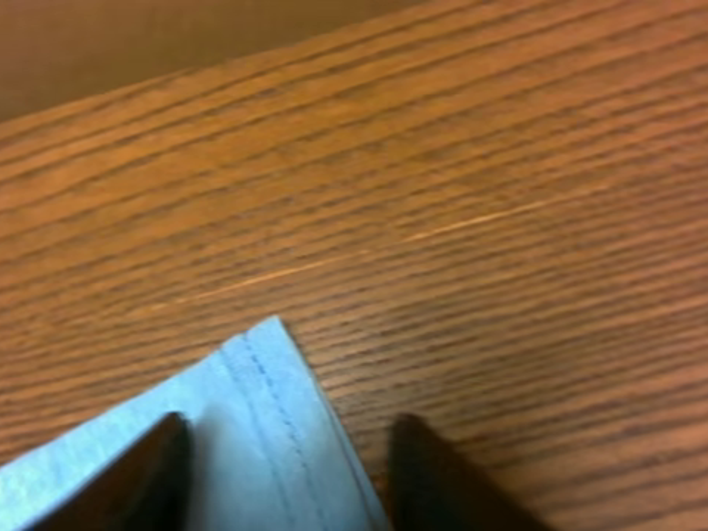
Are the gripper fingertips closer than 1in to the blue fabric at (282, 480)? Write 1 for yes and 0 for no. 1
